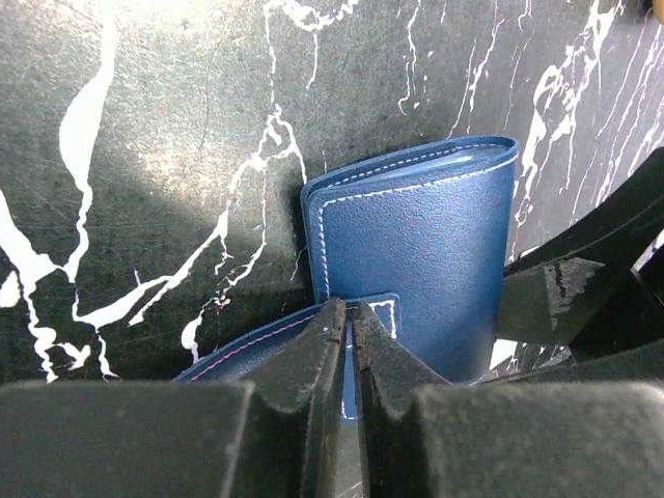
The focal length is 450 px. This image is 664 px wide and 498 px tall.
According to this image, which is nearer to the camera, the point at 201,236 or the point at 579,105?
the point at 201,236

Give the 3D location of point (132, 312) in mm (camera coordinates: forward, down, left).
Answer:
(113, 16, 49)

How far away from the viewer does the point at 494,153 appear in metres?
0.140

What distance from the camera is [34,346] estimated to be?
0.101 metres

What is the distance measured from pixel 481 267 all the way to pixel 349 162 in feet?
0.192

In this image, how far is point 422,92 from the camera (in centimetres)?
15.2

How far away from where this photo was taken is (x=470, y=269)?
151mm

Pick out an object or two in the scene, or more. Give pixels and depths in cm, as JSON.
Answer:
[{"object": "card holder", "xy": [418, 249], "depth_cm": 14.2}]

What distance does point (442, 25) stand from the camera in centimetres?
14.6

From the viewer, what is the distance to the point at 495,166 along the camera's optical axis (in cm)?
13.7

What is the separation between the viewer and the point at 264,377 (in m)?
0.082

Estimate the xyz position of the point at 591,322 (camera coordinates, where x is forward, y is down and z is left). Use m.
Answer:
(0.201, 0.034, -0.121)

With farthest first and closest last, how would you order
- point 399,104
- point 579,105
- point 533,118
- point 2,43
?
point 579,105 > point 533,118 > point 399,104 > point 2,43

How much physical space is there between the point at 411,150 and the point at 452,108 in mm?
39

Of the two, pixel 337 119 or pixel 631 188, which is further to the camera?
pixel 631 188

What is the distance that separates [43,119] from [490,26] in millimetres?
147

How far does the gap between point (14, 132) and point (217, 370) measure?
0.249ft

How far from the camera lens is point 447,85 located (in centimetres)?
15.9
